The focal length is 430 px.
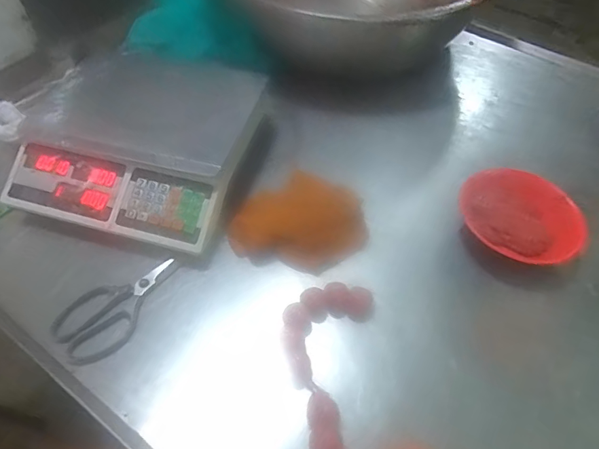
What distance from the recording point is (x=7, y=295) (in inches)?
22.58

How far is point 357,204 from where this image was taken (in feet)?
2.115

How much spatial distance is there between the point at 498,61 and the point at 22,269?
38.72 inches

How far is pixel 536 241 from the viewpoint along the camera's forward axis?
2.011 ft

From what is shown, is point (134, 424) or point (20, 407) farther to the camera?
point (20, 407)

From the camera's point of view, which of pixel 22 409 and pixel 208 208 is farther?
pixel 22 409

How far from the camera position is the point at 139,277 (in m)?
0.594

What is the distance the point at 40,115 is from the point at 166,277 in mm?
311

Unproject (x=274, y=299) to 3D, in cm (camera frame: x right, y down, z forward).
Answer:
(-3.4, 10.2, 59.2)

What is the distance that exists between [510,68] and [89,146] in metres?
0.847

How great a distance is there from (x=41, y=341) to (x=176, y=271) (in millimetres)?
183

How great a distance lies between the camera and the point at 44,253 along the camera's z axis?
61.8 centimetres

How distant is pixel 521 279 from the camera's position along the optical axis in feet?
1.997

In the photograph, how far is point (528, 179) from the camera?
25.40 inches

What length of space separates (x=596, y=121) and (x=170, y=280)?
32.17 inches

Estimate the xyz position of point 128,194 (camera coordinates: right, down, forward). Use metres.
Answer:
(-0.242, -0.043, 0.614)

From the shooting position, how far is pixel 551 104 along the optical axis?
2.806 ft

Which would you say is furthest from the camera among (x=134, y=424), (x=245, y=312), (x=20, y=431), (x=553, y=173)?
(x=20, y=431)

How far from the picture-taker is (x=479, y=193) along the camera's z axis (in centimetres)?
63.8

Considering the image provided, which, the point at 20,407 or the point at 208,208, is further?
the point at 20,407

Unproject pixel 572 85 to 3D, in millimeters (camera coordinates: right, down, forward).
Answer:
(565, -287, 898)

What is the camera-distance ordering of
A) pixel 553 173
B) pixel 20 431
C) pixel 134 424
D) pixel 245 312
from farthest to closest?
1. pixel 20 431
2. pixel 553 173
3. pixel 245 312
4. pixel 134 424

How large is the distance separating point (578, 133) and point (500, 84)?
186 millimetres
